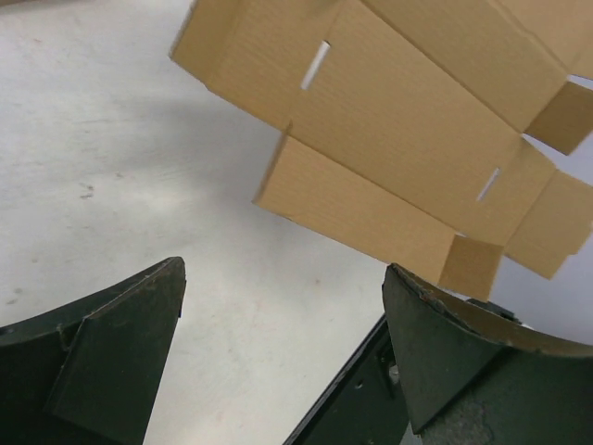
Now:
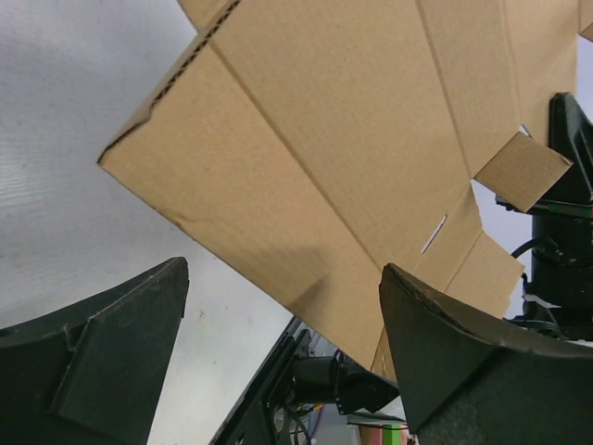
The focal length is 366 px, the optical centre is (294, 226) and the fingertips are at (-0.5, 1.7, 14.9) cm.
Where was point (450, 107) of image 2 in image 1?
[474, 93]
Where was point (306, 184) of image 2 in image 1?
[357, 180]
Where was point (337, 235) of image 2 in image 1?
[389, 204]
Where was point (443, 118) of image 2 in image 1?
[467, 103]
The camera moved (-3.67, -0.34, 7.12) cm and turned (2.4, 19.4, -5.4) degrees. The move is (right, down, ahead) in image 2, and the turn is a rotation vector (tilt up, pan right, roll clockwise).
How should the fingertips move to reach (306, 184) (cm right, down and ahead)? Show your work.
Match in image 1: (357, 180)
Lens distortion: small
With the camera's turn undone = (357, 180) rotated by (-2.4, -19.4, 5.4) degrees = (235, 196)
Disparity in x = 235 − 306 = -71 px
Pixels from centre = 235 − 294 = -59 px
Depth = (focal length × move right − pixels from centre × move ahead) / disparity = (366 × (-3.67) − (-59) × 7.12) / (-71) = (-1343.22 − (-420.08)) / (-71) = -923.14 / (-71) = 13.0 cm
Right of the camera = (x − centre x) × depth / focal length = (306 − 294) × 13.0 / 366 = 0.4 cm
Down from the camera = (y − centre y) × depth / focal length = (184 − 226) × 13.0 / 366 = -1.5 cm
From the fingertips = (right, down, depth) − fingertips = (0.4, -1.5, 13.0) − (-0.5, 1.7, 14.9) = (0.9, -3.2, -1.9) cm
Between the fingers? no
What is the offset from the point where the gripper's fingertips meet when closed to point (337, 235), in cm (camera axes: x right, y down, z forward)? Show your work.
Match in image 1: (389, 204)
Lens distortion: small
With the camera's turn undone = (389, 204) rotated by (-2.4, -19.4, 5.4) degrees = (264, 223)
Disparity in x = 264 − 337 = -73 px
Pixels from centre = 264 − 294 = -30 px
Depth = (focal length × move right − pixels from centre × move ahead) / disparity = (366 × (-3.67) − (-30) × 7.12) / (-73) = (-1343.22 − (-213.6)) / (-73) = -1129.62 / (-73) = 15.5 cm
Right of the camera = (x − centre x) × depth / focal length = (337 − 294) × 15.5 / 366 = 1.8 cm
Down from the camera = (y − centre y) × depth / focal length = (235 − 226) × 15.5 / 366 = 0.4 cm
From the fingertips = (right, down, depth) − fingertips = (1.8, 0.4, 15.5) − (-0.5, 1.7, 14.9) = (2.3, -1.3, 0.6) cm
Between the fingers? maybe
